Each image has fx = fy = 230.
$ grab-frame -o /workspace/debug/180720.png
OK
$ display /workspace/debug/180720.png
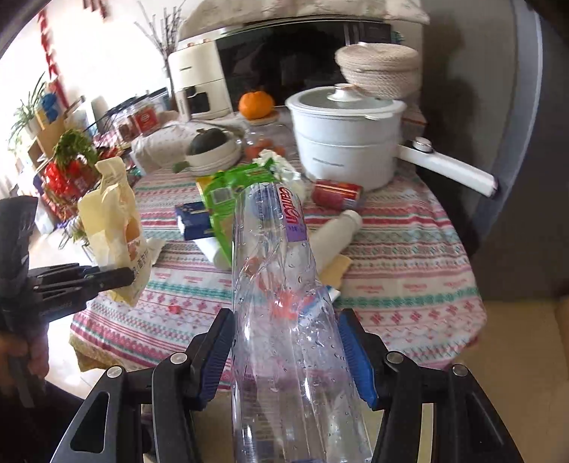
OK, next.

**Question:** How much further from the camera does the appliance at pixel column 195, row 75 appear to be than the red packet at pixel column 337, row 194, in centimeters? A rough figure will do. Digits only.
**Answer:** 19

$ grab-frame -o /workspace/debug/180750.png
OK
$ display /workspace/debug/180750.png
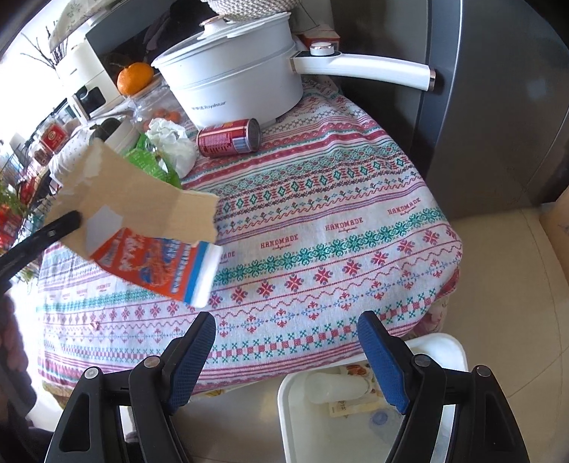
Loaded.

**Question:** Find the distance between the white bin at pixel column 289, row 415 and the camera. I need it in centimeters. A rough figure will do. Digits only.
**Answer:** 19

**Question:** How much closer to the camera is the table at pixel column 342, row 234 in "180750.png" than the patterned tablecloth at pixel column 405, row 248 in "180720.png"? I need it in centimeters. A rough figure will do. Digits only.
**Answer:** 11

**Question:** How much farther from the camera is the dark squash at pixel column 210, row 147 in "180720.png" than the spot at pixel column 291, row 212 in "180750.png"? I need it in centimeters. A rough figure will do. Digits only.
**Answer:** 30

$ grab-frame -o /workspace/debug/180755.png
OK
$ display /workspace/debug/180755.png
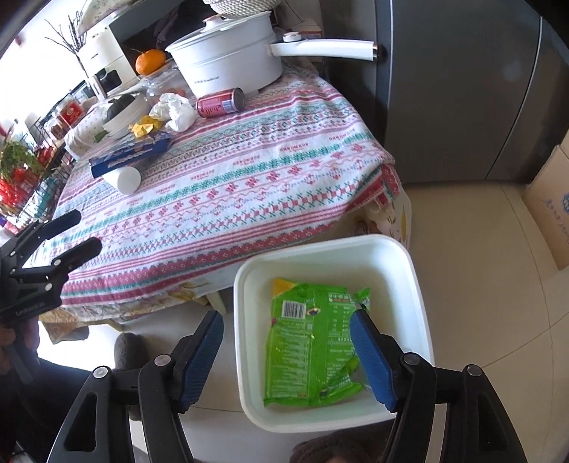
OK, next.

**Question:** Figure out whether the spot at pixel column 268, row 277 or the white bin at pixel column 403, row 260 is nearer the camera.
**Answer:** white bin at pixel column 403, row 260

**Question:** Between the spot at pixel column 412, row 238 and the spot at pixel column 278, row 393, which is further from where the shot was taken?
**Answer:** spot at pixel column 412, row 238

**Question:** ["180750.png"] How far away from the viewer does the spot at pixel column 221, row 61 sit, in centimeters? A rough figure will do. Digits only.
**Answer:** 23

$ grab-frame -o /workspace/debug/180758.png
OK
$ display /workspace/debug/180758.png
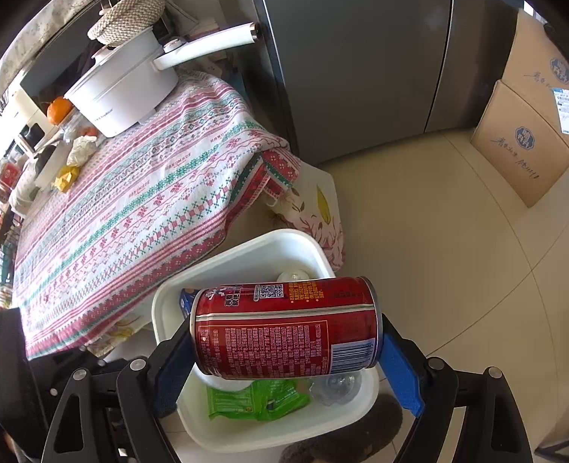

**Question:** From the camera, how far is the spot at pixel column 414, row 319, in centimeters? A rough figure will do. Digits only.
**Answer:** 41

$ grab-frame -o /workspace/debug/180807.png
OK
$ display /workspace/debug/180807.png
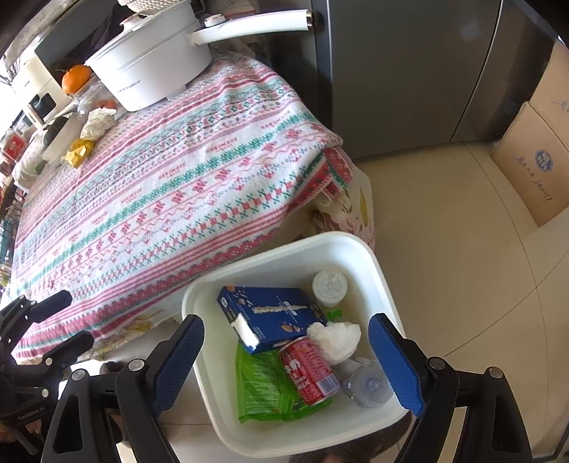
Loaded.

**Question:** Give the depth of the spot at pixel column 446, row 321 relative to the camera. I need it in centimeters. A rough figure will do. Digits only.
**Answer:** 40

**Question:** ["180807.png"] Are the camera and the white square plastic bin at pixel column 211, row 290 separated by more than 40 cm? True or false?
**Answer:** false

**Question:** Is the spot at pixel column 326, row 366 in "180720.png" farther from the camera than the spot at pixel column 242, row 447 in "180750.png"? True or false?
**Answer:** false

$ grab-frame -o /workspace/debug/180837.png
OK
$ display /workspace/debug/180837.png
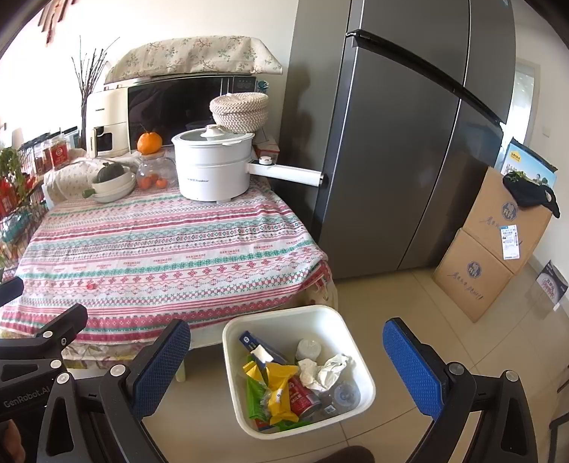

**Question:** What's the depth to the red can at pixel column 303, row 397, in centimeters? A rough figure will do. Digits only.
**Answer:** 31

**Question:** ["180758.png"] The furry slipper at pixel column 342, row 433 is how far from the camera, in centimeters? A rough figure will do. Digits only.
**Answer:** 27

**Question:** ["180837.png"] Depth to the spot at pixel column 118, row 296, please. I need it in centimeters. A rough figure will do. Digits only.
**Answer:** 32

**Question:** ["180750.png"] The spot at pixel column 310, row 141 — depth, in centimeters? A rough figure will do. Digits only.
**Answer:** 31

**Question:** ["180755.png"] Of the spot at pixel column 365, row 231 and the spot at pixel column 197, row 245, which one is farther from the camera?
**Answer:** spot at pixel column 365, row 231

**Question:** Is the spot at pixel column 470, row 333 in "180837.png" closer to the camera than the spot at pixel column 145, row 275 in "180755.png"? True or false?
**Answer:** false

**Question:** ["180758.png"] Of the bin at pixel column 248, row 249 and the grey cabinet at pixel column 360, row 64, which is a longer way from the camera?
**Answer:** grey cabinet

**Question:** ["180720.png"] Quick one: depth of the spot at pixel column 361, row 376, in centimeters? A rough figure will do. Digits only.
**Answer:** 7

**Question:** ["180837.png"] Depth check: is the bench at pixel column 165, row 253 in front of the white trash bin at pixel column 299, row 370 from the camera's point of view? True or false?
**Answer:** false

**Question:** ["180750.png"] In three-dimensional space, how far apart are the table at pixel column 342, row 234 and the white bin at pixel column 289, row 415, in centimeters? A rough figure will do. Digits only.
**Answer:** 21

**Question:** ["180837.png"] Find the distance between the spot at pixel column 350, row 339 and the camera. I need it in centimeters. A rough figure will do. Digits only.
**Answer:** 36

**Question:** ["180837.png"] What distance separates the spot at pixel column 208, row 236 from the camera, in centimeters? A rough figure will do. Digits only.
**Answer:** 49

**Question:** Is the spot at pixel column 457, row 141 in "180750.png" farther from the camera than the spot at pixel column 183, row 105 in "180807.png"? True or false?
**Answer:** false

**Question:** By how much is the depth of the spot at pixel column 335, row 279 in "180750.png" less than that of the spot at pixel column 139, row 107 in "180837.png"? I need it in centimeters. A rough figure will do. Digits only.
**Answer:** 37

